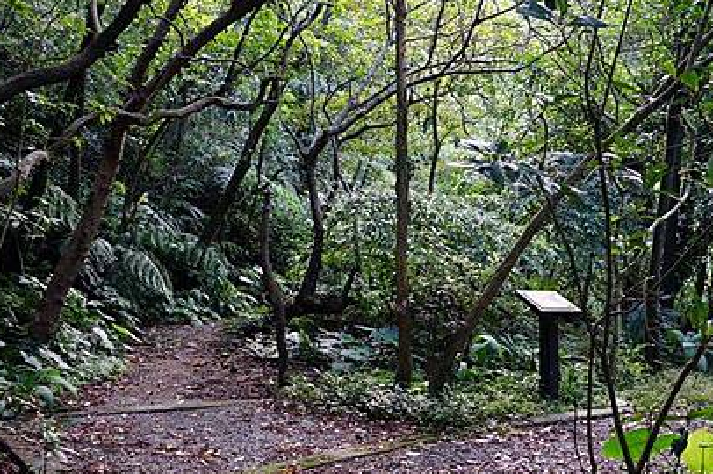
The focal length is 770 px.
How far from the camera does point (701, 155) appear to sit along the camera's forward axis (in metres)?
8.68

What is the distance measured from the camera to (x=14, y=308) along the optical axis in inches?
271

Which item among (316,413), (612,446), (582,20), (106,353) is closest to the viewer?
(582,20)

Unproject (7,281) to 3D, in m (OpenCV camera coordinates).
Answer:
(-3.44, 0.44, 7.51)

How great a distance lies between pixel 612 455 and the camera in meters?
2.91

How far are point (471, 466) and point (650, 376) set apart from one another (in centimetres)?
384

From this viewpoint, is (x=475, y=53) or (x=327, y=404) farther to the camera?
(x=475, y=53)

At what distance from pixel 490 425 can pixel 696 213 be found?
19.3 ft

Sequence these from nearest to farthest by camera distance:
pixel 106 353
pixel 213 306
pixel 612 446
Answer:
pixel 612 446
pixel 106 353
pixel 213 306

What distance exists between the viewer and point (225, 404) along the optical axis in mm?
6019

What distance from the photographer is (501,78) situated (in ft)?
33.1

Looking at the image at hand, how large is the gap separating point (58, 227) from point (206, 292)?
2717mm

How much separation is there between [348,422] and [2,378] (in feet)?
8.03

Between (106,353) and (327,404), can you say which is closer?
(327,404)

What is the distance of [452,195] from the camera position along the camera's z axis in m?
11.3

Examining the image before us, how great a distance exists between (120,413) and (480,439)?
256 centimetres

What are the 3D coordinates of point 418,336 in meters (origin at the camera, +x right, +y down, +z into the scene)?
(0.61, 0.97, 7.55)

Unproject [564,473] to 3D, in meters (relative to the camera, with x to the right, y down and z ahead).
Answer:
(1.22, 1.39, 4.52)

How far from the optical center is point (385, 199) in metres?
9.01

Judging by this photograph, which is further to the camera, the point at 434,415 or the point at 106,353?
the point at 106,353

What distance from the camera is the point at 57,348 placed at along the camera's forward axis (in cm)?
650

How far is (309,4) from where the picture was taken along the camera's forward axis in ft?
28.3

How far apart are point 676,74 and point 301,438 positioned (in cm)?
374
